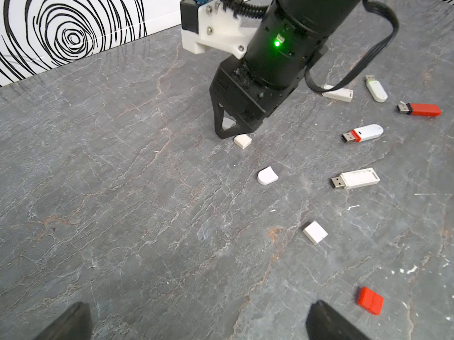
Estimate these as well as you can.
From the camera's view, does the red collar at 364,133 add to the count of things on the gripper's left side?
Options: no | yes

no

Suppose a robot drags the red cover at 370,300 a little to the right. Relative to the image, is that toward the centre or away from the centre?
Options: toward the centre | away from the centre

away from the centre

